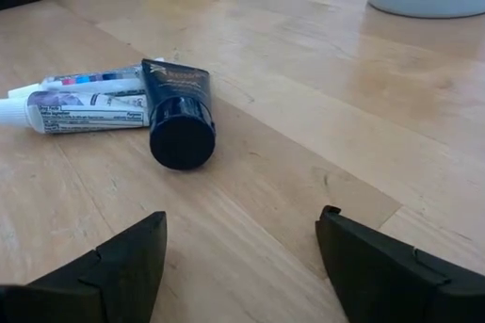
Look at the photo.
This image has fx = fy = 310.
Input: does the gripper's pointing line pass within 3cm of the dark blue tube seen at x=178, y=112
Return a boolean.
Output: false
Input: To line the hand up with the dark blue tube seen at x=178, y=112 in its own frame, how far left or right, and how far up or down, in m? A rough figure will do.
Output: Move the gripper 0.02m left and 0.03m up.
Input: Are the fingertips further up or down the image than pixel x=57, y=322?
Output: The fingertips are further up in the image.
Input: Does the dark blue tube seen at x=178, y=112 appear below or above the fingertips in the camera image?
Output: In the camera image, the dark blue tube seen at x=178, y=112 is above the fingertips.
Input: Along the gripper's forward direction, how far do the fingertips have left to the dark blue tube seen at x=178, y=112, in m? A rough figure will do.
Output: About 0.03m along the axis.
